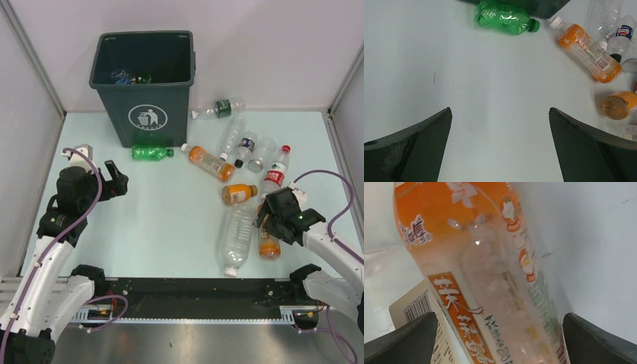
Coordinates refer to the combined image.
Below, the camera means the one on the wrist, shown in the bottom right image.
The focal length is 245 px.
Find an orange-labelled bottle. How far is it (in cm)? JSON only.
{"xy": [486, 264], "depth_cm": 11.0}
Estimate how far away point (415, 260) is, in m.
0.116
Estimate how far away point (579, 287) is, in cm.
16.3
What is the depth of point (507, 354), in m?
0.122
